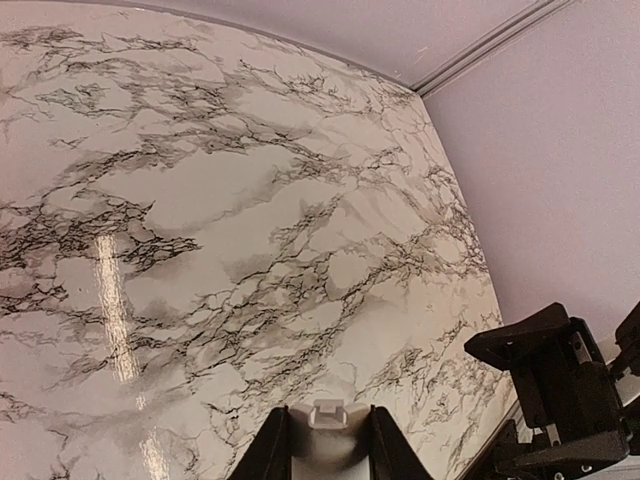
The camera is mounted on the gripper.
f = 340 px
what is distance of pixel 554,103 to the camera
524 mm

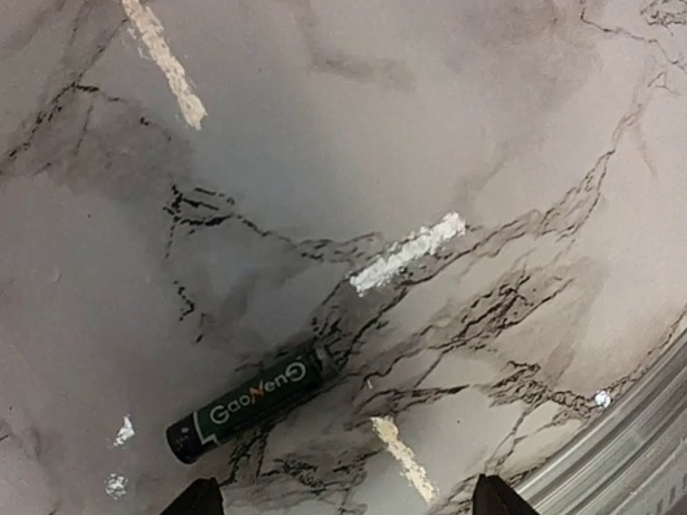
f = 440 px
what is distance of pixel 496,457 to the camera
123 mm

